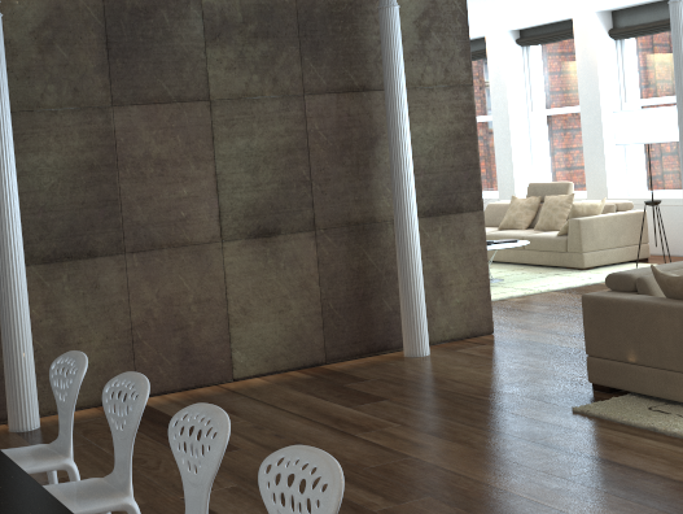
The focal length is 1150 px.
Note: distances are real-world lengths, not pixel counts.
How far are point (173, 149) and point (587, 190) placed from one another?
799 centimetres

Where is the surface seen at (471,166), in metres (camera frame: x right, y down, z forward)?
(1.03, -0.72, 9.17)

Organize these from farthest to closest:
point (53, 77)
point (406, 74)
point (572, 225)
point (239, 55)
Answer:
point (572, 225) → point (406, 74) → point (239, 55) → point (53, 77)

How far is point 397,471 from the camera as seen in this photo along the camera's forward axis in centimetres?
574

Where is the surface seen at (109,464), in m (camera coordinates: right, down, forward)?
(-1.26, 1.11, 6.30)

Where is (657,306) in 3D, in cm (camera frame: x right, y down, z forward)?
(177, 27, 653)

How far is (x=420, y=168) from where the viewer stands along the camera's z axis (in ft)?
29.3

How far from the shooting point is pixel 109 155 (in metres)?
7.72

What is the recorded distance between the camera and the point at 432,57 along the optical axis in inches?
352

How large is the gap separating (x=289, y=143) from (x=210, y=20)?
1.07 metres

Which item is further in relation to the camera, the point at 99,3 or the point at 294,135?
the point at 294,135

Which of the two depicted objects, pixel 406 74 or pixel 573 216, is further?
pixel 573 216

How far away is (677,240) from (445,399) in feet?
23.4

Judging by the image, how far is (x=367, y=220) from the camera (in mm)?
8727

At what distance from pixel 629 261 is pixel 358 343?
219 inches

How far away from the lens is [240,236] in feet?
27.0

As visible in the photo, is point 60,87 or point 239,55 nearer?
point 60,87

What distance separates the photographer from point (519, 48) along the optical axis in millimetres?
15895

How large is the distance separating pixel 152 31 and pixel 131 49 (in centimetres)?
20

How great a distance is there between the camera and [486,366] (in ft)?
26.5

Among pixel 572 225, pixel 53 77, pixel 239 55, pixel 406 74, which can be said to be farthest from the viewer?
pixel 572 225

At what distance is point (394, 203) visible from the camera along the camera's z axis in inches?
338

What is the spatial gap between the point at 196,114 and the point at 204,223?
2.52 feet
